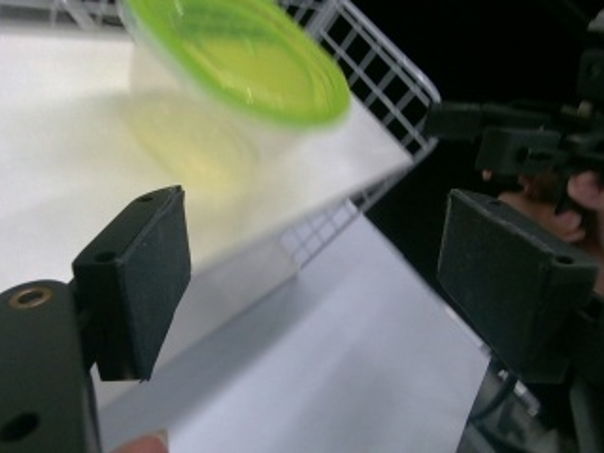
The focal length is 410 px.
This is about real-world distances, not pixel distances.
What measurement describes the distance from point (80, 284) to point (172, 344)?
0.941 ft

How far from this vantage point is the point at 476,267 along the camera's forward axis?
94 mm

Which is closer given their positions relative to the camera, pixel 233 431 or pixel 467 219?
pixel 467 219

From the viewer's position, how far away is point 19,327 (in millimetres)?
60

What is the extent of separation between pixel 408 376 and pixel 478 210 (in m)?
0.458

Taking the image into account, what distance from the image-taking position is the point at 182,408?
32.7 cm

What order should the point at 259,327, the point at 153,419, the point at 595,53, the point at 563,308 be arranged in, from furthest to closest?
1. the point at 259,327
2. the point at 153,419
3. the point at 595,53
4. the point at 563,308

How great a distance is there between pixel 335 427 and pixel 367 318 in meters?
0.154

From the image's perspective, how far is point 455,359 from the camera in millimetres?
580

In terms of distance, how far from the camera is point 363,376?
461mm

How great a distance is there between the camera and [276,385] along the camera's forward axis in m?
0.388

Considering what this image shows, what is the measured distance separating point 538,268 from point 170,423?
31.7 centimetres

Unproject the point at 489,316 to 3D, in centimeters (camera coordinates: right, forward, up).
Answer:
(4.1, 9.0, -1.9)

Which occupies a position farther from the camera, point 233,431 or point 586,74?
point 233,431

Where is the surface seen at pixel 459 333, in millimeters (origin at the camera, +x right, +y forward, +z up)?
(240, 632, -163)

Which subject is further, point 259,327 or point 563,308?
point 259,327

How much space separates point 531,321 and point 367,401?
40.3cm

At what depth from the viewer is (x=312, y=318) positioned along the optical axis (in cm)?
46.7

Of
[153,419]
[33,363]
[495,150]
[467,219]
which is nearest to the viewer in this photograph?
[33,363]

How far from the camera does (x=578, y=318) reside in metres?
0.073

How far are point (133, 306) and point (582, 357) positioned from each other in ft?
0.264

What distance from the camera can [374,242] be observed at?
0.638 meters

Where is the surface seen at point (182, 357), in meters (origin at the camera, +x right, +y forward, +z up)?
(-0.102, 0.344, -0.112)
